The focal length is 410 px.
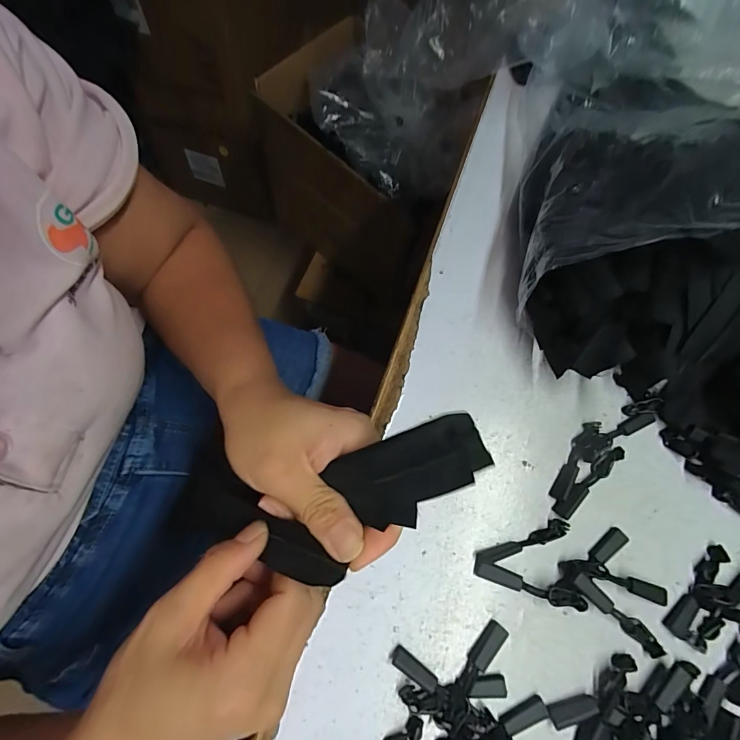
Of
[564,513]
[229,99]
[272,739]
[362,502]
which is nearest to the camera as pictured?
[362,502]

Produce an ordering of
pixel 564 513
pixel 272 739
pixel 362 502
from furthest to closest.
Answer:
1. pixel 564 513
2. pixel 272 739
3. pixel 362 502

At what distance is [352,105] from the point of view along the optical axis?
1.911ft

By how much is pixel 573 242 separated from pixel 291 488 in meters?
0.199

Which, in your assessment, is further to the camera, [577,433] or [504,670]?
[577,433]

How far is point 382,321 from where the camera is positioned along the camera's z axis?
2.872 ft

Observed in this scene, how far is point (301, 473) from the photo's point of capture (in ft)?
0.605

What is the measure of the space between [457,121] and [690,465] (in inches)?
21.59

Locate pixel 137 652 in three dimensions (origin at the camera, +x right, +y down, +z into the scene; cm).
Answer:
(-9.5, 11.5, 16.7)

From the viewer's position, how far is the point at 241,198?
1.130 metres

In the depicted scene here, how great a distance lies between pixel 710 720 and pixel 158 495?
0.351 meters

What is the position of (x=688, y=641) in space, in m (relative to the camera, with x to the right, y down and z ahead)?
(0.171, 0.146, 0.227)

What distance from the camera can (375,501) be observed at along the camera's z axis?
176 millimetres

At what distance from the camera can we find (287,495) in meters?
0.183

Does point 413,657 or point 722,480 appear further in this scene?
point 722,480

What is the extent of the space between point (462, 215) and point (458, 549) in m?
0.239

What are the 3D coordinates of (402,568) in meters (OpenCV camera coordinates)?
(0.018, 0.111, 0.231)

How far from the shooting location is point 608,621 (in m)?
0.230

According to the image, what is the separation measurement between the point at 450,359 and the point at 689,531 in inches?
6.81

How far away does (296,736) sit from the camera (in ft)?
0.661

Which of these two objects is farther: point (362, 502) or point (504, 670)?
point (504, 670)

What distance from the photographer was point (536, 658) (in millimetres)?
221

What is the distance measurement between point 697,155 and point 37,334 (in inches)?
14.73
